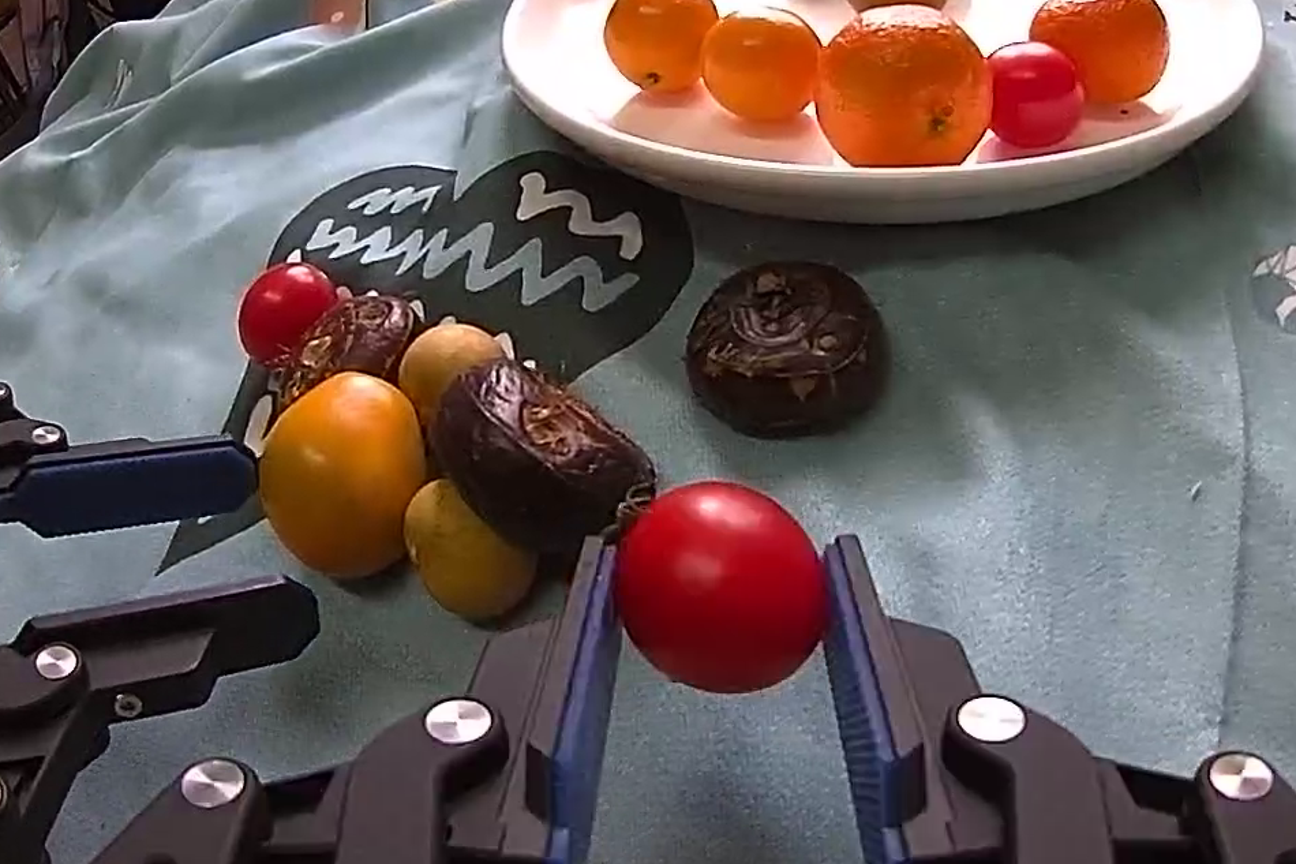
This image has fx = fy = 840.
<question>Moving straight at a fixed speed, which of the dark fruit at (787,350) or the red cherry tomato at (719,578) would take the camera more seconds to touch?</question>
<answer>The dark fruit.</answer>
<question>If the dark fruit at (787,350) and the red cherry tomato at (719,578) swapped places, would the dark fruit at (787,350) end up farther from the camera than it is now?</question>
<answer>No.</answer>
